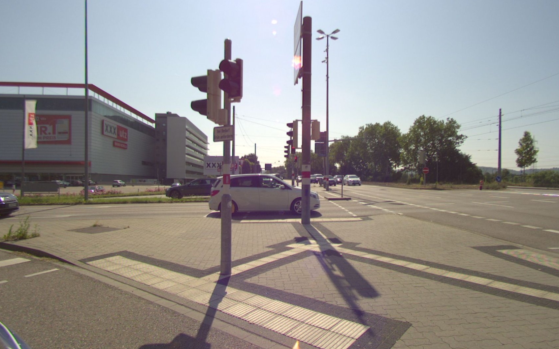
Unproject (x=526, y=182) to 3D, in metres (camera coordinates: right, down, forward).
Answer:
(37.74, 1.12, 50.67)

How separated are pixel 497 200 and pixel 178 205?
16088 millimetres

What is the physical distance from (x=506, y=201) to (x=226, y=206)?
13802 mm

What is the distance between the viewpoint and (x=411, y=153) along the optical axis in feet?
247

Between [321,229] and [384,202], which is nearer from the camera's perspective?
[321,229]

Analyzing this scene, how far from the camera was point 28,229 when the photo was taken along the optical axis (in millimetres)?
7974

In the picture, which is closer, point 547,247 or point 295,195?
point 547,247

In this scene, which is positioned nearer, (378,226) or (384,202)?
(378,226)

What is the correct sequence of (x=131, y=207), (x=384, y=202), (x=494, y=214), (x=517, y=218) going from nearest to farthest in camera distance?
1. (x=517, y=218)
2. (x=494, y=214)
3. (x=131, y=207)
4. (x=384, y=202)

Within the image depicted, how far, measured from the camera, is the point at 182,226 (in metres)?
9.22

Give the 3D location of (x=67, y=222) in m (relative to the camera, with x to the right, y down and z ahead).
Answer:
(-6.53, 1.44, 10.04)

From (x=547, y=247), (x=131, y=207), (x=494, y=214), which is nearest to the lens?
(x=547, y=247)

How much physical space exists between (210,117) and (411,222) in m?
6.84

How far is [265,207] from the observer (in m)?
12.2

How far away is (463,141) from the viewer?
69657mm

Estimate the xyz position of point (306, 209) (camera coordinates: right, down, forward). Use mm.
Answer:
(1013, 1306, 12635)

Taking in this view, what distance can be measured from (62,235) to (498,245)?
9600 mm

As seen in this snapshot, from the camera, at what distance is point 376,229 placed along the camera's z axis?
343 inches

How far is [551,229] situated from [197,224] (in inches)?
366

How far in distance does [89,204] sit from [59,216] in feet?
17.5

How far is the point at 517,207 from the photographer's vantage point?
12999 mm

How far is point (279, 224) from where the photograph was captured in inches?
388

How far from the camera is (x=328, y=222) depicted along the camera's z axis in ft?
33.8
